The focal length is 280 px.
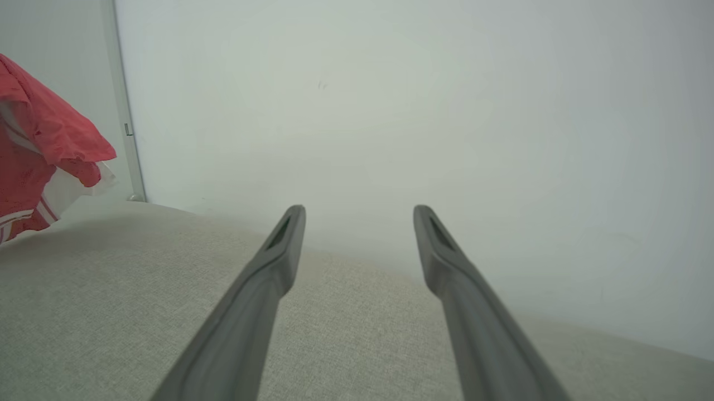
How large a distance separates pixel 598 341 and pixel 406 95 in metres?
0.44

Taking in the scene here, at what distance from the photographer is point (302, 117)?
58.6 cm

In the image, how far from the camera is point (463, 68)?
44.6cm

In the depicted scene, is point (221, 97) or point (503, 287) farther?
point (221, 97)

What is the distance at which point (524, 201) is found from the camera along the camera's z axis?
45.9cm

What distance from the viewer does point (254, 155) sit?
0.66 m

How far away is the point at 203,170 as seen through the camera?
0.75 meters

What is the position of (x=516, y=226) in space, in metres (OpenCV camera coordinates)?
(0.284, 0.051, 0.475)

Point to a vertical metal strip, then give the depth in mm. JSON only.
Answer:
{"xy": [128, 128], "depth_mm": 808}

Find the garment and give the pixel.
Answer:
[34,161]

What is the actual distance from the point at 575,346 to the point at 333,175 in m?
0.47

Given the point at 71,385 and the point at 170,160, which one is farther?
the point at 170,160

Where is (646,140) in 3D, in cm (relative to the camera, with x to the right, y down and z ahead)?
(42.7, -8.5, 37.4)

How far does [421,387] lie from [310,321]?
0.12 m

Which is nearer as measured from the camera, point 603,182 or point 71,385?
point 71,385

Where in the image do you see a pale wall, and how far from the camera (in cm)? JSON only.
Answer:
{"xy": [390, 84], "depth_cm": 49.7}

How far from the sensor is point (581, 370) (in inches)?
9.57

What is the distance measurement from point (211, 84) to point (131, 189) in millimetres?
484

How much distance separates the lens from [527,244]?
1.557 ft

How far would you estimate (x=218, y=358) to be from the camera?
57 millimetres
